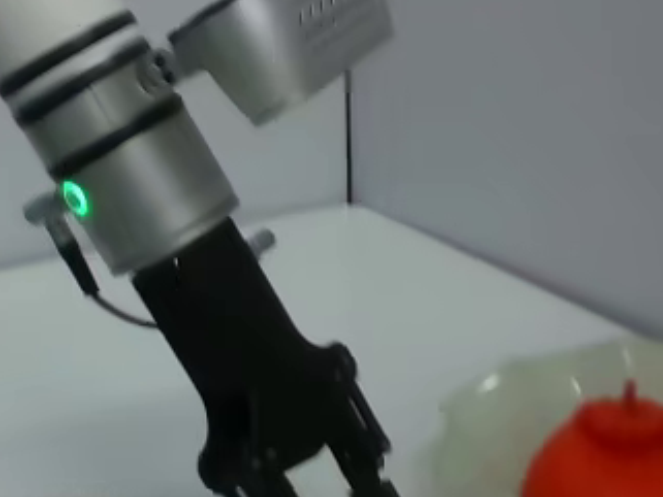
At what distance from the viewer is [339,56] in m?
0.441

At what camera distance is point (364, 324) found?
33.24 inches

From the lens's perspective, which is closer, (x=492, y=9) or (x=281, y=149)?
(x=492, y=9)

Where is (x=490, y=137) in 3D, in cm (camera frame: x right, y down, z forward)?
(11.4, -8.0, 92.4)

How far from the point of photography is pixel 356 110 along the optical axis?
1073 millimetres

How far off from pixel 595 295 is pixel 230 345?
1.516ft

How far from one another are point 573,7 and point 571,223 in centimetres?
14.3

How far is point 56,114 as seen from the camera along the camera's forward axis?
43.8cm

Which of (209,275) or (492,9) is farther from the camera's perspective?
(492,9)

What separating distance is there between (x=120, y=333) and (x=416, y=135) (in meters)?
0.303

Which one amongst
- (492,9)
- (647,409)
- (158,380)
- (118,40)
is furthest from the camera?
(492,9)

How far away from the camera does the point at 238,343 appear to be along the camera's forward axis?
45.2 cm

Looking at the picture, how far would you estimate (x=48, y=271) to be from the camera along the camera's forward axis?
959 millimetres

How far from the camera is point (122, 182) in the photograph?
0.440m

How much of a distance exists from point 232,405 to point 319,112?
63.7cm

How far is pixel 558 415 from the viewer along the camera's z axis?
642mm

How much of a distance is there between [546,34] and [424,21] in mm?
138

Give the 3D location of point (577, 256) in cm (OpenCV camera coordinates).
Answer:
(16.6, 0.6, 86.9)

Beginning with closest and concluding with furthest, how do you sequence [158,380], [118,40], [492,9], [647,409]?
1. [118,40]
2. [647,409]
3. [158,380]
4. [492,9]

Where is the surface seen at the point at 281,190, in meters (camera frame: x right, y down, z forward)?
(-0.042, -0.050, 1.076)

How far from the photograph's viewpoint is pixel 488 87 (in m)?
0.914

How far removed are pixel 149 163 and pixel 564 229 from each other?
487 mm

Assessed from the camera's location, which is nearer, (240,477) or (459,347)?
(240,477)
